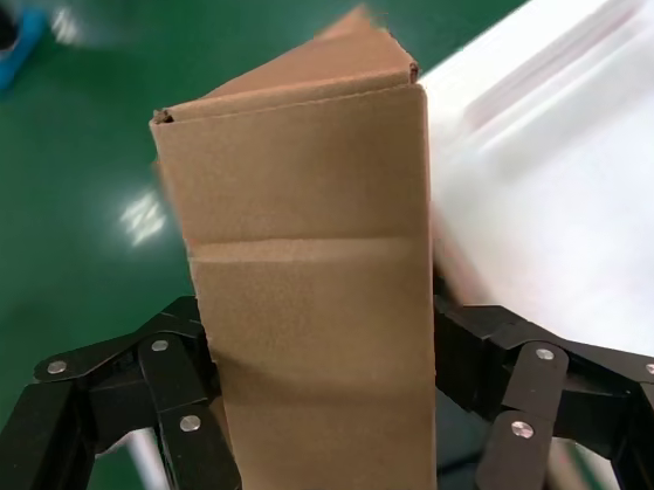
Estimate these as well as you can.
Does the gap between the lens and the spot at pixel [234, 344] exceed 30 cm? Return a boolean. false
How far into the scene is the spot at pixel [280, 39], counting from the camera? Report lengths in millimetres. 470 mm
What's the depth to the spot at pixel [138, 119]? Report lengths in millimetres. 491 mm
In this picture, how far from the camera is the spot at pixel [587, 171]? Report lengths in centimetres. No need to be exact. 41 cm
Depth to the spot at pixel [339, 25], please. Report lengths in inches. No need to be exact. 18 in
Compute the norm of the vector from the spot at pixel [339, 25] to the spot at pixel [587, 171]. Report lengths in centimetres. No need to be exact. 24 cm
